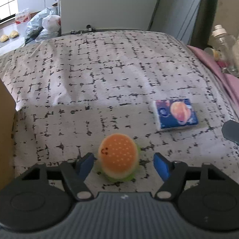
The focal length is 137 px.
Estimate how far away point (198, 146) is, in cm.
21.0
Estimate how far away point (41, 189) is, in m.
0.056
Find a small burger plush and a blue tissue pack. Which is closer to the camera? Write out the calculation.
Small burger plush: at (118, 158), depth ≈ 15.5 cm
Blue tissue pack: at (176, 114), depth ≈ 20.9 cm
Comparison: 15.5 < 20.9
Closer: small burger plush
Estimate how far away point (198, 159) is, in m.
0.199
